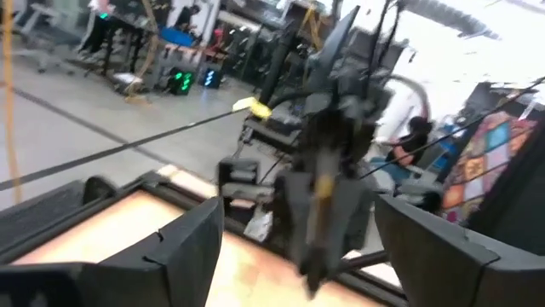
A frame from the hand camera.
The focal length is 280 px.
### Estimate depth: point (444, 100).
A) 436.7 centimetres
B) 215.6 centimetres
A) 436.7 centimetres

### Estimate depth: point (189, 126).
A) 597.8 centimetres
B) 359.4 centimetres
B) 359.4 centimetres

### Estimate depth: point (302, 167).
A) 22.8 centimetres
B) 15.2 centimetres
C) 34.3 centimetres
A) 22.8 centimetres

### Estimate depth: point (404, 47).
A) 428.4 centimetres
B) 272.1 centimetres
A) 428.4 centimetres

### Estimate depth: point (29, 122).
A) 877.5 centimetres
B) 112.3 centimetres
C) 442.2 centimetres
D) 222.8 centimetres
D) 222.8 centimetres

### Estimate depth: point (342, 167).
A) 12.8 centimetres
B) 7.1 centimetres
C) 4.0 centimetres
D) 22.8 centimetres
D) 22.8 centimetres

